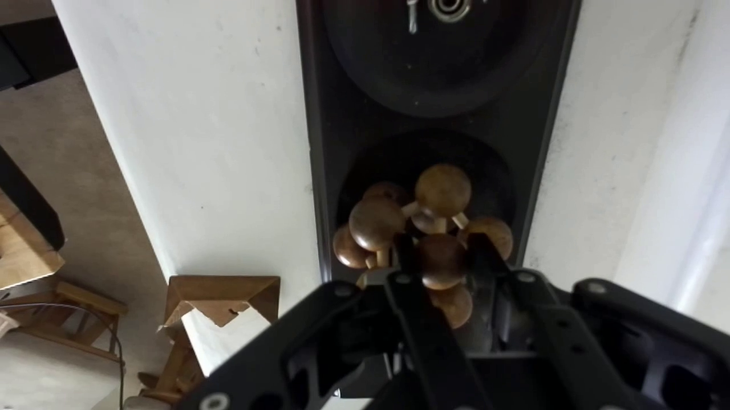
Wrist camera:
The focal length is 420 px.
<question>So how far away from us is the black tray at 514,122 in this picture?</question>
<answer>187mm</answer>
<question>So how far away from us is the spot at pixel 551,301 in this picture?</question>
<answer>115mm</answer>
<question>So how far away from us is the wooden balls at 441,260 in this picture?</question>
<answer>165mm</answer>
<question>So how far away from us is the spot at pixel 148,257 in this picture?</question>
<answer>1663mm</answer>
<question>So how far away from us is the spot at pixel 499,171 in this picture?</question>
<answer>200mm</answer>
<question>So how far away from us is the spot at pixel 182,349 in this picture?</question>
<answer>1748mm</answer>
